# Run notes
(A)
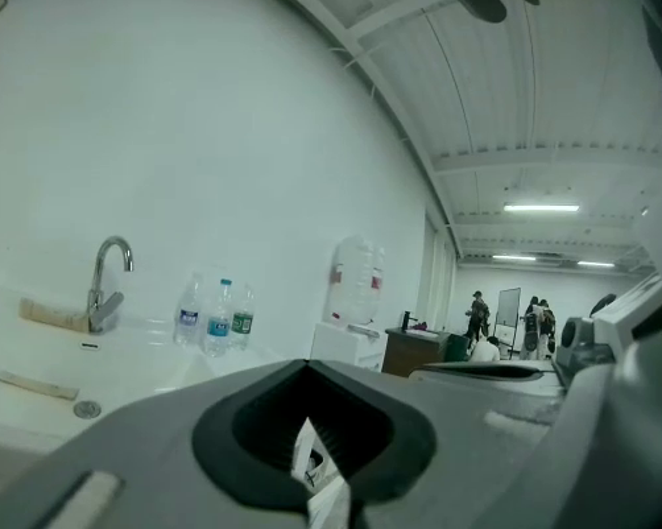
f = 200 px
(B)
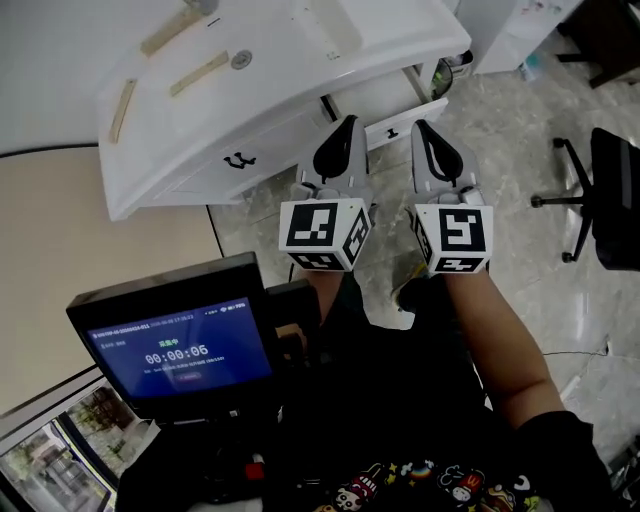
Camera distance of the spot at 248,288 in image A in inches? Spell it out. Twenty-four inches
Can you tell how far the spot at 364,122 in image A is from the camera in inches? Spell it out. Fifty-three inches
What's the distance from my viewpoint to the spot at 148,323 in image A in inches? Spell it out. Seventeen inches
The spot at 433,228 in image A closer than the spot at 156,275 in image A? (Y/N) N
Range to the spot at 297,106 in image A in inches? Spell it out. Thirty-two inches
